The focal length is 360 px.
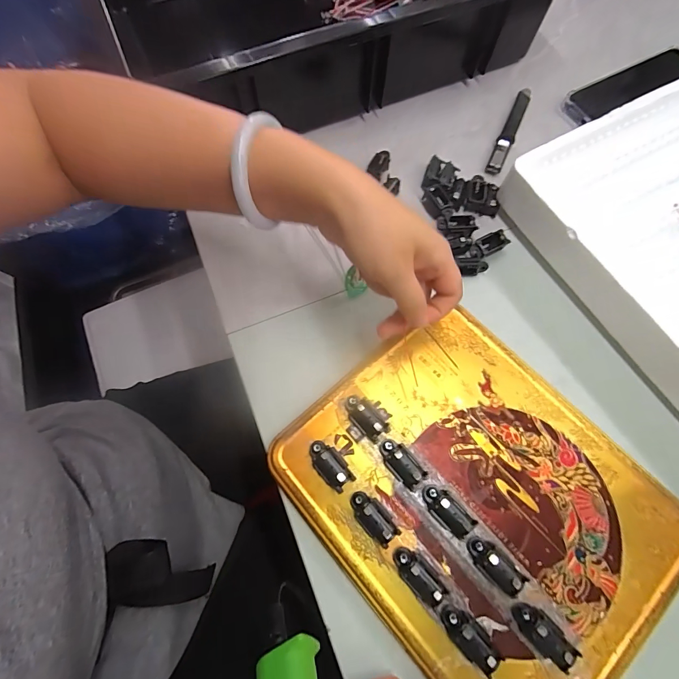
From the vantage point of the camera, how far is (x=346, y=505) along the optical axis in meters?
0.242

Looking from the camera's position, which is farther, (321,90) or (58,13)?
(58,13)

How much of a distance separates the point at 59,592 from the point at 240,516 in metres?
0.220

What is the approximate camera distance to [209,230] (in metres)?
0.332

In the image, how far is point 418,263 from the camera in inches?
8.96

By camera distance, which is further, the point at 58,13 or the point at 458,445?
the point at 58,13

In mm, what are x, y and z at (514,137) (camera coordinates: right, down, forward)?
(177, -205, 366)

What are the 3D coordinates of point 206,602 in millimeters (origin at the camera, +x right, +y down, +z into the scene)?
(-129, 254, 350)

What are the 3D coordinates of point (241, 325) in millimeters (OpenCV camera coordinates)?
(-82, -12, 304)

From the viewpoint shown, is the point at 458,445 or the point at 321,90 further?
the point at 321,90

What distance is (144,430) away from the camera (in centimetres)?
37.7

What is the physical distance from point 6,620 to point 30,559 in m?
0.026

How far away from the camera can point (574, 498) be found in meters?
0.243

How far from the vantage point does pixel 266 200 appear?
226 mm

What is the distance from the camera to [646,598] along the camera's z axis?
0.734 feet

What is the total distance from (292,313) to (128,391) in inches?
11.85

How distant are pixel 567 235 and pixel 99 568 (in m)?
0.440

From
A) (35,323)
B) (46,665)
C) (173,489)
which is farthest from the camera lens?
(35,323)

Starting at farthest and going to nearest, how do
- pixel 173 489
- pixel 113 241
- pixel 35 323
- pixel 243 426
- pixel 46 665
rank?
1. pixel 113 241
2. pixel 35 323
3. pixel 243 426
4. pixel 173 489
5. pixel 46 665

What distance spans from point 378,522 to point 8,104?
1.117 feet

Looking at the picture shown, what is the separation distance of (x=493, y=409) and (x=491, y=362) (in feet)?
0.119

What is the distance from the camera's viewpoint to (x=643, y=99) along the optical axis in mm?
325

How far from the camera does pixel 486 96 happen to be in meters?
0.398
